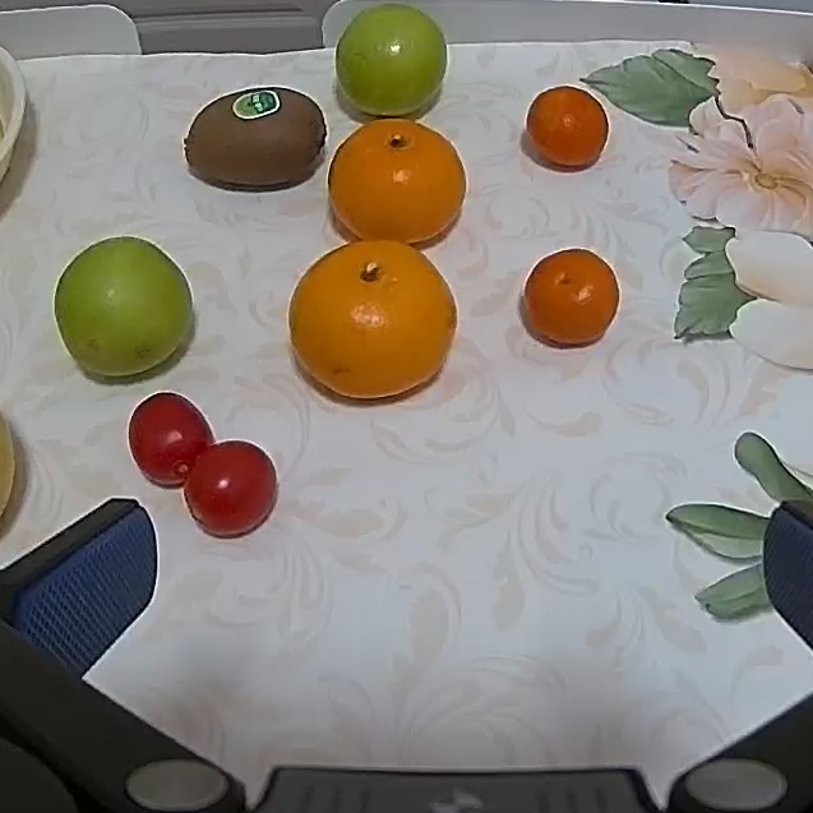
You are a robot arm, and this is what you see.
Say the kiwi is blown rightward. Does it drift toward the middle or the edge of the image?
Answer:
The middle.
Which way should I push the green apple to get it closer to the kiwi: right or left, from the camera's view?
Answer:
Left.
